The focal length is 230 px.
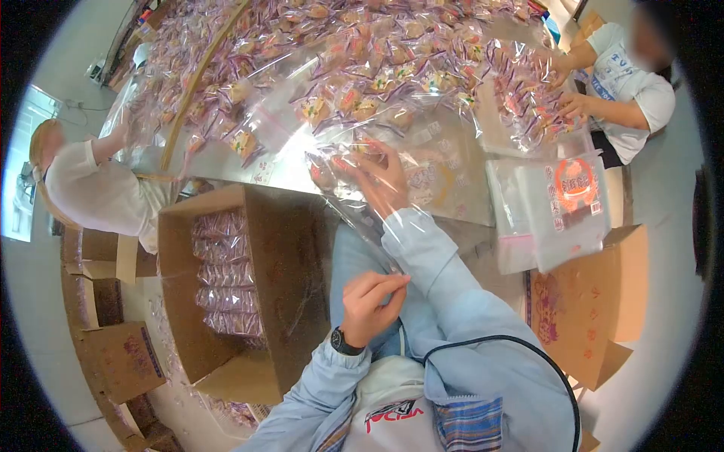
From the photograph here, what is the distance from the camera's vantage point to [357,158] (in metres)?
0.408

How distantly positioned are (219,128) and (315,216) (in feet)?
2.227

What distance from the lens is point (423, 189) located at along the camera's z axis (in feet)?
1.454

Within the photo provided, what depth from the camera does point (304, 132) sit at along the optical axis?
48.0 cm

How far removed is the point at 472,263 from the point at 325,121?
94.8 cm

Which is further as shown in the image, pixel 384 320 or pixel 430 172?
pixel 430 172

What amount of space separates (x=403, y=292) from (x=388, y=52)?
510 millimetres

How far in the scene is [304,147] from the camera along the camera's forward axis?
0.481 meters

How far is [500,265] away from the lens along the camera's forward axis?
400 millimetres

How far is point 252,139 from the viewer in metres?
0.456

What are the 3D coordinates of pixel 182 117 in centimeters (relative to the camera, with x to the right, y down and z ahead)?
(-36.8, -22.4, 34.5)

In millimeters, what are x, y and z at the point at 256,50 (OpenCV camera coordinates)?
(-267, -461, 445)

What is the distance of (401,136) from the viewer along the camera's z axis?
446 millimetres

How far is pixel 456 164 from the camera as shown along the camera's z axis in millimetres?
440

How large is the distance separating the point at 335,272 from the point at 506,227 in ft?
1.310

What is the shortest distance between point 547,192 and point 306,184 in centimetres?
55.0

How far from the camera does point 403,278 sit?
0.979ft

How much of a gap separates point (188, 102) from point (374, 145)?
414 millimetres

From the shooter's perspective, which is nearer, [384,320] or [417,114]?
[384,320]

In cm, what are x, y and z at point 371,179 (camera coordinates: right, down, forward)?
(2.5, -7.6, 39.9)
